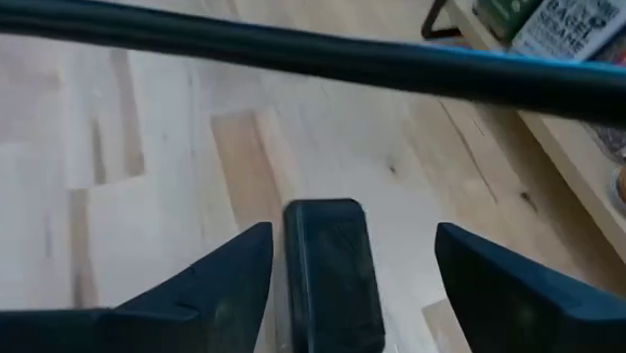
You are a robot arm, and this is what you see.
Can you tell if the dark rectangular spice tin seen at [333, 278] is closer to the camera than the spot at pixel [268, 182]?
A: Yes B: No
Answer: A: Yes
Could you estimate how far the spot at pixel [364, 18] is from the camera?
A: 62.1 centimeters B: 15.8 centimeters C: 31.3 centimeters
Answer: C: 31.3 centimeters
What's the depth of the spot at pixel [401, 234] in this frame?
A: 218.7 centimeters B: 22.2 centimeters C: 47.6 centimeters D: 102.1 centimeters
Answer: B: 22.2 centimeters
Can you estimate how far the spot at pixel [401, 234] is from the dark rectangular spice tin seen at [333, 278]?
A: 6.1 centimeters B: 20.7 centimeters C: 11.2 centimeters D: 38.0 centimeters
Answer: C: 11.2 centimeters
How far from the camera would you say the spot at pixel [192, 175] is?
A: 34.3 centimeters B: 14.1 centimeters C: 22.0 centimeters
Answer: C: 22.0 centimeters
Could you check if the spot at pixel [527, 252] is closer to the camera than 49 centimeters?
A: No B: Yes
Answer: B: Yes
